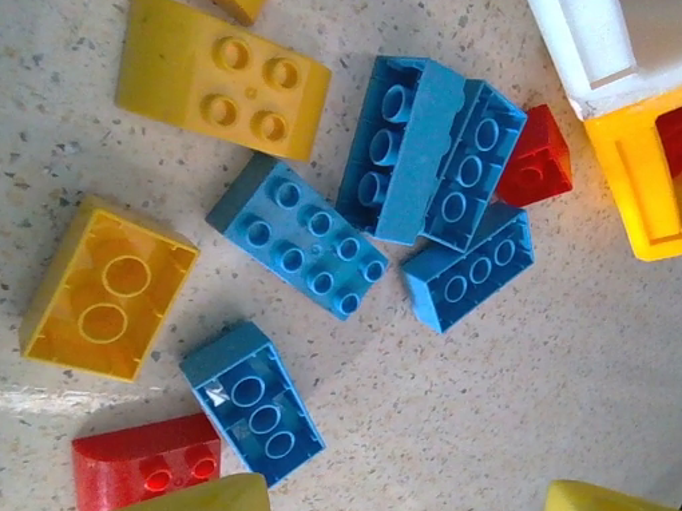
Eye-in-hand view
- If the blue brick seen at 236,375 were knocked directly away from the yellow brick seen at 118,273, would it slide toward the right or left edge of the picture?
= right
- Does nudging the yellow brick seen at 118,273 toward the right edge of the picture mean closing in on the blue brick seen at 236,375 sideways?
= yes
